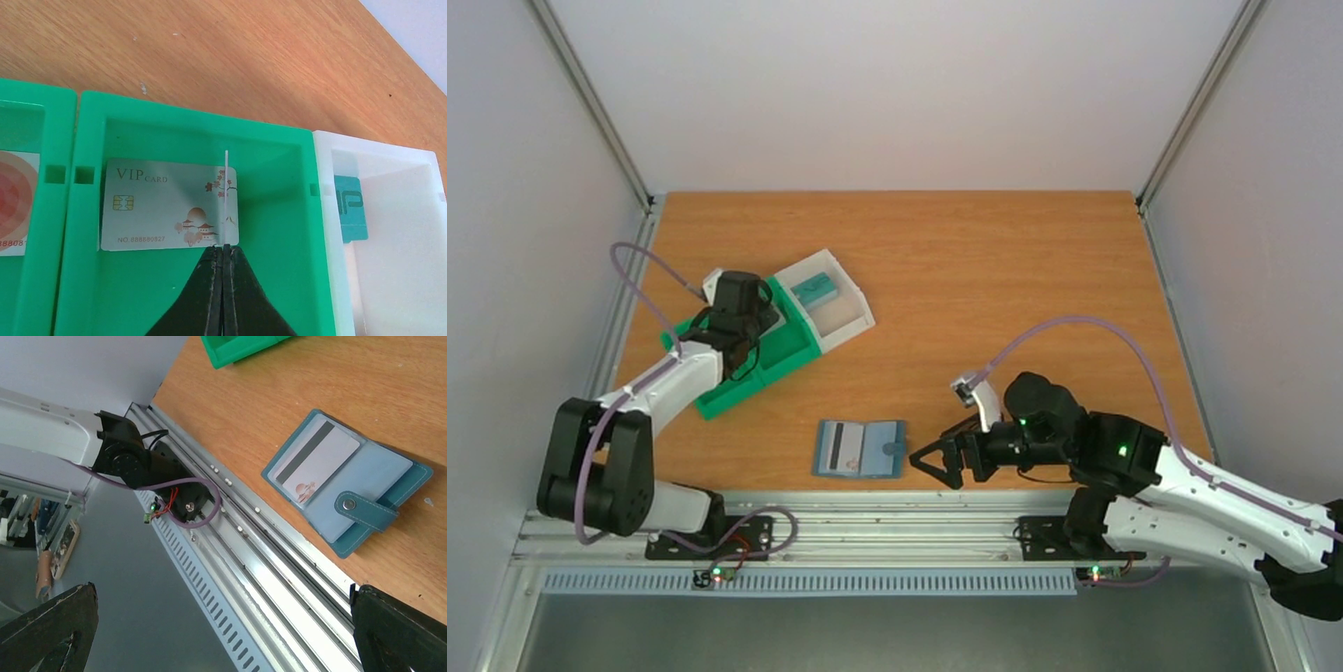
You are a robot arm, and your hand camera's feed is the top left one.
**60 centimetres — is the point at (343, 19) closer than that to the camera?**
yes

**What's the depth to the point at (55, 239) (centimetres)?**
9.5 centimetres

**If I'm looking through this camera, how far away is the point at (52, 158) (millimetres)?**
101 millimetres

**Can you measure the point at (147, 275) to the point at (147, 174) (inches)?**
2.5 inches

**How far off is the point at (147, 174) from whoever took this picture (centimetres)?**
16.9 centimetres

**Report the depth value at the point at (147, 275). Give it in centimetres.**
17.4 centimetres

